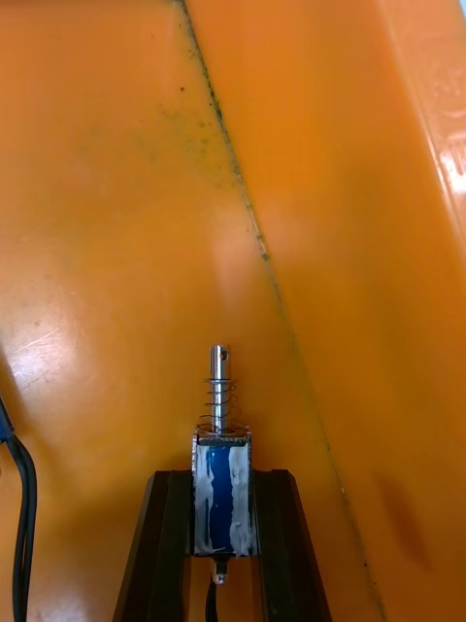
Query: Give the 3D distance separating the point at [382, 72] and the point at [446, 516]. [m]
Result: 0.090 meters
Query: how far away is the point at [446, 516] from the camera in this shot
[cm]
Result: 8.2 centimeters
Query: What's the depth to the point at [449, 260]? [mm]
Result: 63 millimeters
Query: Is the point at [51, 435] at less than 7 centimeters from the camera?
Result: no
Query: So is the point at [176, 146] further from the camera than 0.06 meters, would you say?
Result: yes
